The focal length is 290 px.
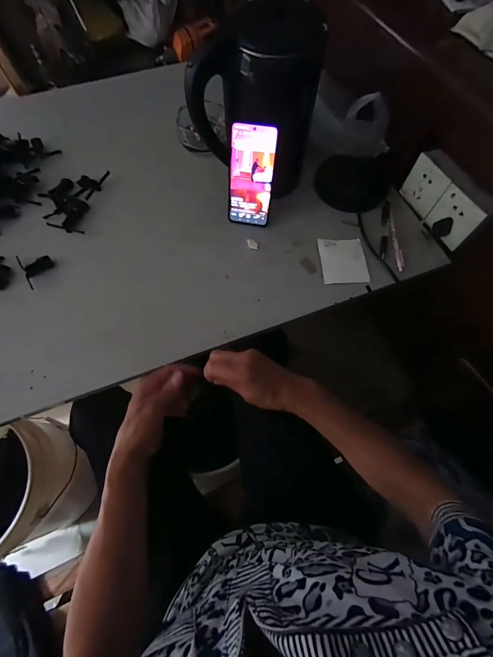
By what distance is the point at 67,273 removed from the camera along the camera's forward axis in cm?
52.3

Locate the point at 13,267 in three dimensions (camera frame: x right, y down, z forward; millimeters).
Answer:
(-423, -111, 522)

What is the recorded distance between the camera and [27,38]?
1397 millimetres

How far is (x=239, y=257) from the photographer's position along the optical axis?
1.743 ft

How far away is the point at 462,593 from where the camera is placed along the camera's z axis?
0.204 metres

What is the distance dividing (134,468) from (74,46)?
207.8cm

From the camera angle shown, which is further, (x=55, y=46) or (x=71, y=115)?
(x=55, y=46)

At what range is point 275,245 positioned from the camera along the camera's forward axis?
538 mm

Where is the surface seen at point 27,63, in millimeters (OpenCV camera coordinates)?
(-1129, -1366, 1481)

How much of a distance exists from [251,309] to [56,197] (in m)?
0.453

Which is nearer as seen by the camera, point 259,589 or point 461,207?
point 259,589

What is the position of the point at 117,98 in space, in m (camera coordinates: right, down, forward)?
(-0.375, -0.672, 0.838)

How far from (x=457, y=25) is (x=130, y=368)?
0.753 metres

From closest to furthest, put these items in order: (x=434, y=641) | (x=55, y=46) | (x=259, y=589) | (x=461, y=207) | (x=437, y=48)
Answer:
(x=434, y=641)
(x=259, y=589)
(x=437, y=48)
(x=461, y=207)
(x=55, y=46)

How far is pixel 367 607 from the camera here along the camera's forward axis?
20.1cm

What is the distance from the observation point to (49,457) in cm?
65.9

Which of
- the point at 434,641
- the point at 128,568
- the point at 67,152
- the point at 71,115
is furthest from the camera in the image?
the point at 71,115

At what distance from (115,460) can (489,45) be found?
0.740m

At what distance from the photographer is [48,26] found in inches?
53.94

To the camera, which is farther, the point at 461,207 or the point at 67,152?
the point at 67,152

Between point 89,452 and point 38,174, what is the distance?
22.54 inches

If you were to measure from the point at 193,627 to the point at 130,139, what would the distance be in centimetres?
110.1

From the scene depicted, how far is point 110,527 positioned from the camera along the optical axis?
0.317 meters
